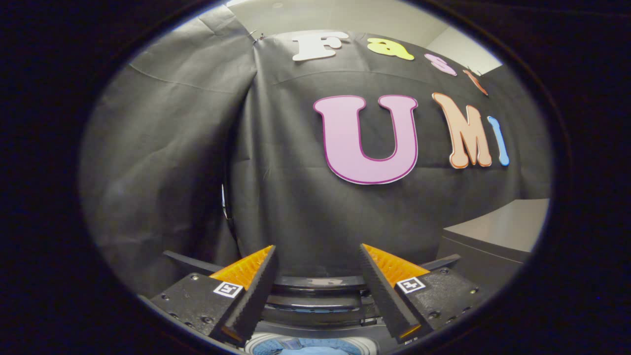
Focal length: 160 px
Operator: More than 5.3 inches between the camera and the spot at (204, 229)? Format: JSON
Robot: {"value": true}
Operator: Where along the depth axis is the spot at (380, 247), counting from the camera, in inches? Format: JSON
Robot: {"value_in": 15.4}
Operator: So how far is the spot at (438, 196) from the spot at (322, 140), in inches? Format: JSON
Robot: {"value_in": 15.1}
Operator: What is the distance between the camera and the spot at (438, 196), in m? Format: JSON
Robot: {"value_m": 0.379}
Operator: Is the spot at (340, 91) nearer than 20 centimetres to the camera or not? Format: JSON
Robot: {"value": false}
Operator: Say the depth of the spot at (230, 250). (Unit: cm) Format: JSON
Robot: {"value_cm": 34.2}
